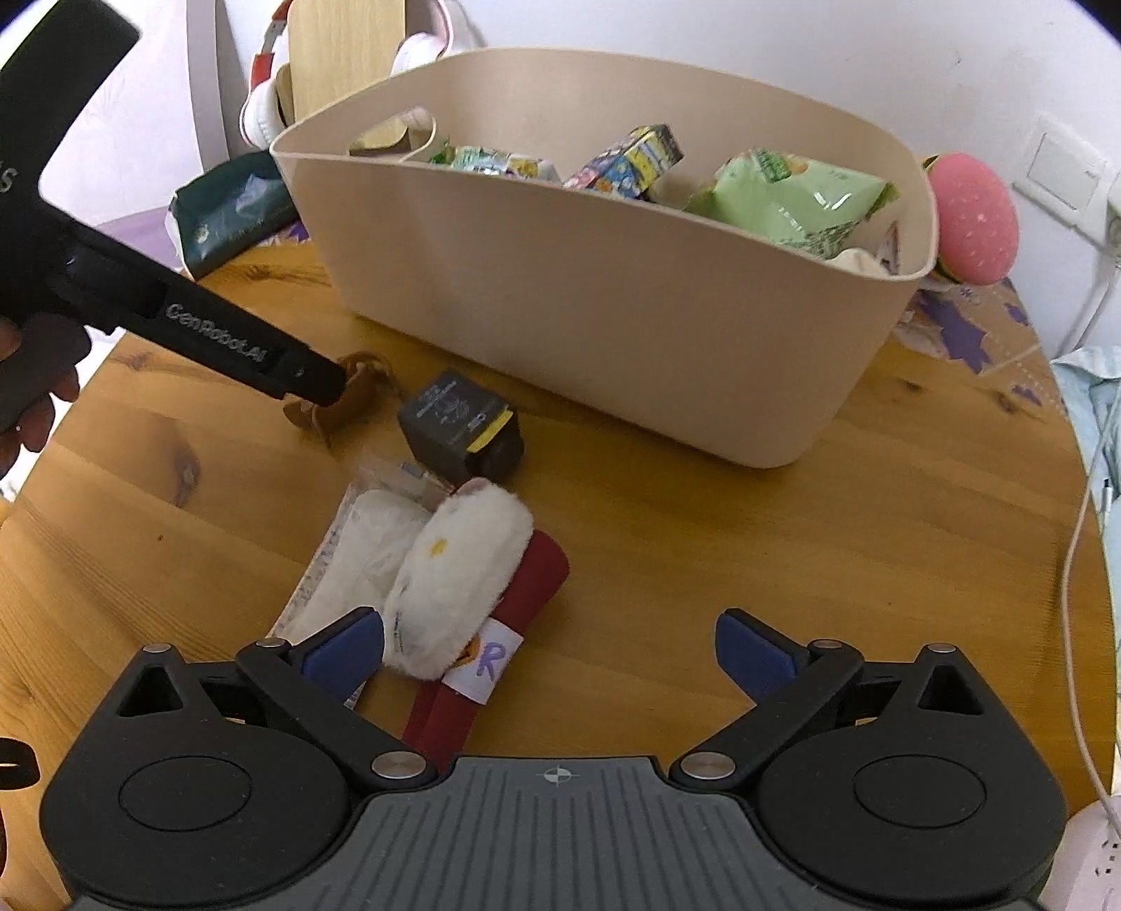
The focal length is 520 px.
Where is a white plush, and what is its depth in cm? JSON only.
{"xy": [457, 570], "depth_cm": 15.1}
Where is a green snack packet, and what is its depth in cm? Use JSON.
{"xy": [803, 204], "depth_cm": 19.5}
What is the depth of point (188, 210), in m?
0.287
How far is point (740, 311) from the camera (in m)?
0.142
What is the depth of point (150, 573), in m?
0.196
